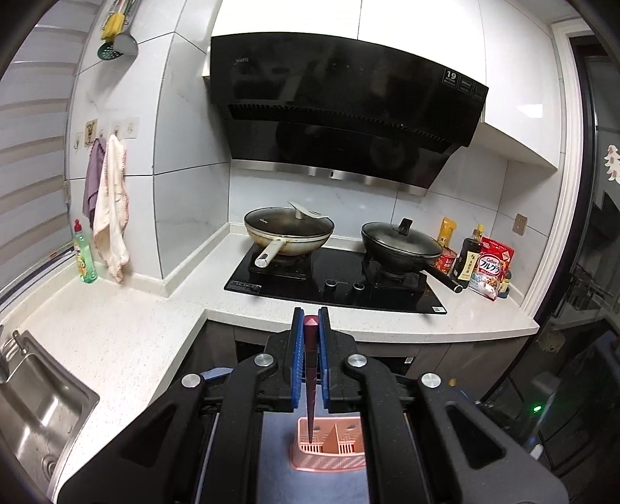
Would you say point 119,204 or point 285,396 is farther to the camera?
point 119,204

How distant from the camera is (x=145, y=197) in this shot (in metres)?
0.50

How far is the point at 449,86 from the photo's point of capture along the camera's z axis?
502 millimetres

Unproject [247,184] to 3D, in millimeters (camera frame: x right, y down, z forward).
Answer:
(-296, -313, 1059)

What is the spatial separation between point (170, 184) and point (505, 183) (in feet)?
5.08

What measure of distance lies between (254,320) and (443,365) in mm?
687

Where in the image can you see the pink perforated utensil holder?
(329, 451)

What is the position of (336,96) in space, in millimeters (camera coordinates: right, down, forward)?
(77, -464, 602)

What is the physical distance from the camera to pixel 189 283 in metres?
0.70

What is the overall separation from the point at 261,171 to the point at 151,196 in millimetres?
604

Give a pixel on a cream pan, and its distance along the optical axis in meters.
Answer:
(289, 232), 0.743 meters

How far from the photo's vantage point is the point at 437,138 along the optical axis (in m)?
0.71

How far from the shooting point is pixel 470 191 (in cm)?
101.7

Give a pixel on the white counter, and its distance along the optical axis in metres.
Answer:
[116, 329], 0.442 metres

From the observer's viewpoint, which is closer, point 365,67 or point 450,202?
point 365,67

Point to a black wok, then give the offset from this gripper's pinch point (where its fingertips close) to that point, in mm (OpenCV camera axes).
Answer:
(401, 248), offset (297, -46, 612)

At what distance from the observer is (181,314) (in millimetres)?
566

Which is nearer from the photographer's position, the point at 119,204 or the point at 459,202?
the point at 119,204

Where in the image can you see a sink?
(31, 418)

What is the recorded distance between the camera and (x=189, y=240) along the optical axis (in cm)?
74.9

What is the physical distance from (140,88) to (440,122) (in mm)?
880

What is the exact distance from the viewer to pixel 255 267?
818mm

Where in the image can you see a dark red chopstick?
(310, 371)
